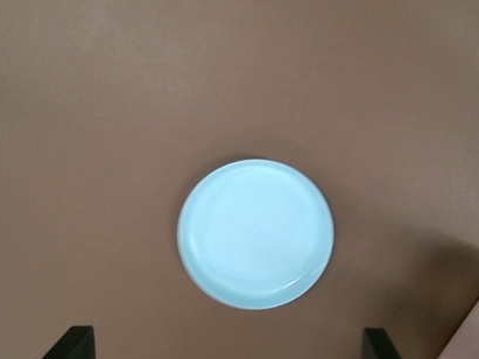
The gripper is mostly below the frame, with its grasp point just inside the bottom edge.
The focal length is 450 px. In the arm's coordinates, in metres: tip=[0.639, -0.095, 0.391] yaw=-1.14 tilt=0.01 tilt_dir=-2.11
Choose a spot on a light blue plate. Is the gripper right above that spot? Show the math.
Light blue plate: pixel (256, 220)
Where the gripper would land: (246, 201)
Gap right in the image ≈ 0.013 m
Gap up in the image ≈ -0.024 m
Image right, in the arm's axes = (cos(yaw), sin(yaw)) = (cos(-1.14), sin(-1.14)) = (0.418, -0.909)
Image up, in the arm's axes = (-sin(yaw), cos(yaw)) = (0.909, 0.418)
Move = gap right * image right + gap up * image up = 0.013 * (0.418, -0.909) + (-0.024) * (0.909, 0.418) = (-0.016, -0.022) m
New position = tip + move = (0.639, -0.095) + (-0.016, -0.022) = (0.623, -0.117) m
Length of the move = sqrt((-0.016)^2 + (-0.022)^2) = 0.027 m
Lined up (within 0.02 m)? 0.027 >= 0.02, so no
